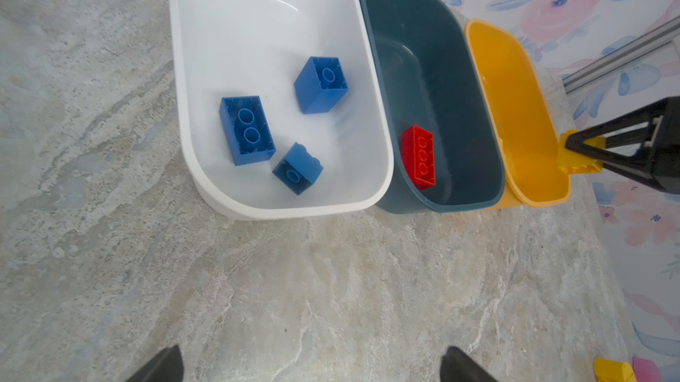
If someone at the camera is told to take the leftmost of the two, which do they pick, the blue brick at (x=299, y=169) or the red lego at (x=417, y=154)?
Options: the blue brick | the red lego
the blue brick
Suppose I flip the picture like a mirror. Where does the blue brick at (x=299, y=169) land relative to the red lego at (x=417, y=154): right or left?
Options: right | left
right
